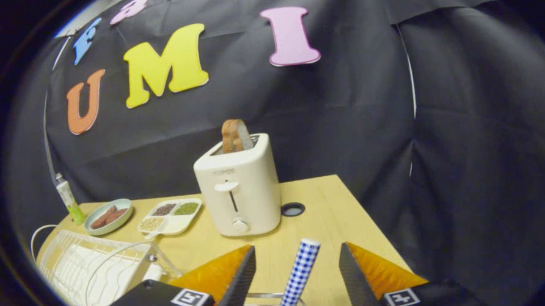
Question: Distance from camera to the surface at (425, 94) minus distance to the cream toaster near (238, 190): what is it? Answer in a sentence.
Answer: It's 17.0 centimetres farther away.

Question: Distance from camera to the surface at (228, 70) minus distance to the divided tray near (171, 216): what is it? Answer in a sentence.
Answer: It's 13.6 centimetres farther away.

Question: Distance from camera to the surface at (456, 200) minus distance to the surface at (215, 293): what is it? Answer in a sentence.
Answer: It's 28.5 centimetres farther away.

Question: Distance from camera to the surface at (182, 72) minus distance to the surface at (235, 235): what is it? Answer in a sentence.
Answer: It's 23.3 centimetres farther away.

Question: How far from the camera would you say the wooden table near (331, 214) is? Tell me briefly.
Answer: 37.8 centimetres from the camera.

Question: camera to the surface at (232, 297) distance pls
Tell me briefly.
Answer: 7.4 centimetres or so.

